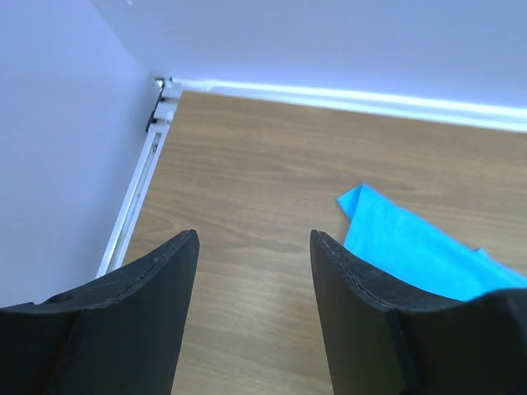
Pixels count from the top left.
- does the tool need to go right to center on the cloth located at <389, 236>
Yes or no?
- Yes
- How far ahead along the tool axis is the cloth located at <389, 236> from the TCP in inches?
- The cloth located at <389, 236>: 2.9 inches.
